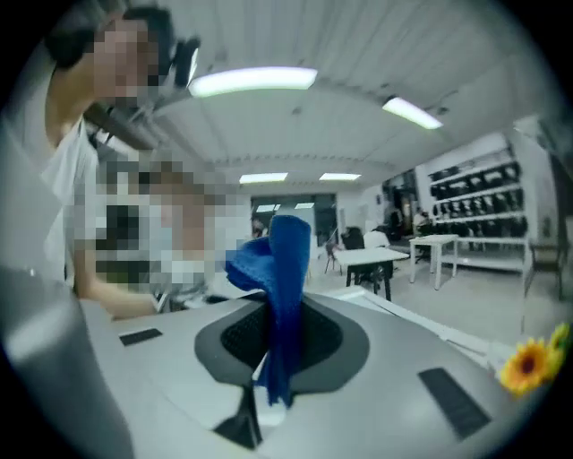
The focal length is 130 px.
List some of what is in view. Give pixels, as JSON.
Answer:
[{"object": "cloth", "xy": [286, 287]}]

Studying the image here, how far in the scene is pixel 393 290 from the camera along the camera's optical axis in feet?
6.036

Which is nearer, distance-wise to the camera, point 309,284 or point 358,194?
point 309,284

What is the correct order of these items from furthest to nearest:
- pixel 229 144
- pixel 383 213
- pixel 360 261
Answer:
pixel 383 213
pixel 229 144
pixel 360 261

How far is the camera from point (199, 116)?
151.8cm

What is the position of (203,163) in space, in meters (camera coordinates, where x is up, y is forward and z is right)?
(1.543, 2.844, -2.095)

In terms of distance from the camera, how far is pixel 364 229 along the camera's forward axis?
15.255 ft

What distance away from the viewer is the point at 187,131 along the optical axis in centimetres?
173.1

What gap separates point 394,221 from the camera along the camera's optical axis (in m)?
4.665

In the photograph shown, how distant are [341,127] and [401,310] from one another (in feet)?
9.278

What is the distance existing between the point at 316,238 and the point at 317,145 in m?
3.151

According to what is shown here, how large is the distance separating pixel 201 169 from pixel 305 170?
2.753 metres

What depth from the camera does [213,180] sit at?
3158 millimetres

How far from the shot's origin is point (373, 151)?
9.222ft

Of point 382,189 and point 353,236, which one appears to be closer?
point 353,236

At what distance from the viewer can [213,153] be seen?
2544 mm

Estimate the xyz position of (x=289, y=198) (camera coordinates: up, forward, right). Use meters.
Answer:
(0.980, 4.762, 0.050)

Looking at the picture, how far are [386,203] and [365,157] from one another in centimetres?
266.2
